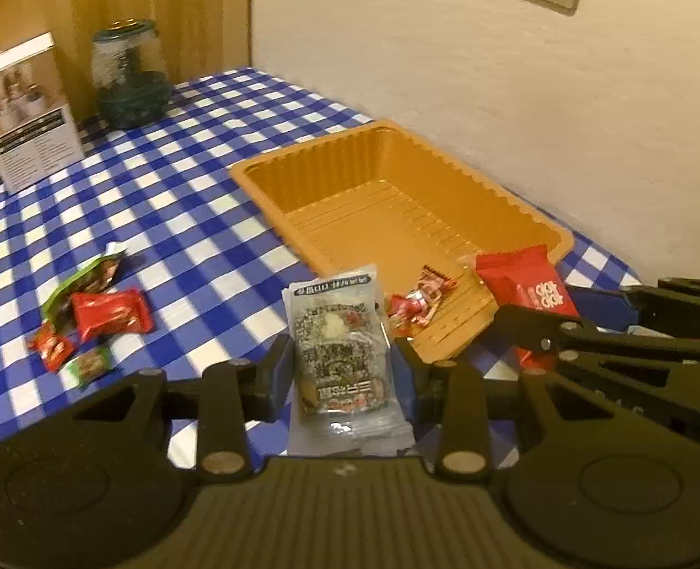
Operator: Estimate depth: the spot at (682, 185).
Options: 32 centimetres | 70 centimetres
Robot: 32 centimetres
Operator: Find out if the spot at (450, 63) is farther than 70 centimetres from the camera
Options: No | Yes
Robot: No
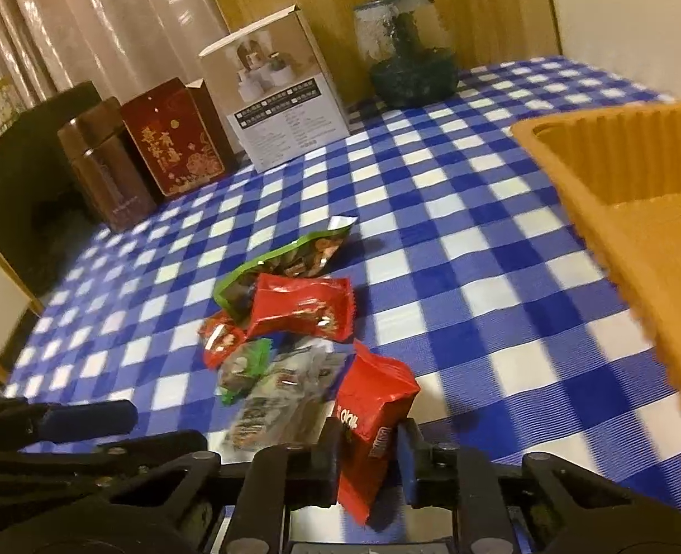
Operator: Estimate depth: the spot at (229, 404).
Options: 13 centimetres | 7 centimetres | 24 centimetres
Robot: 24 centimetres
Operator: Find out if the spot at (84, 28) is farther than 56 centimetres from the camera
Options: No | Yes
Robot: Yes
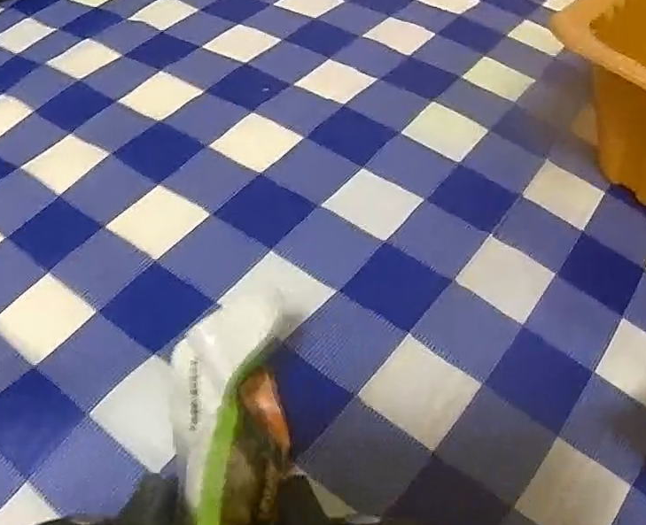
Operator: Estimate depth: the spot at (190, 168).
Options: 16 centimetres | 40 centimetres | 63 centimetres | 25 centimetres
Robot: 25 centimetres
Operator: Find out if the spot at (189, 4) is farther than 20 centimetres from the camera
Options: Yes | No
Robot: Yes
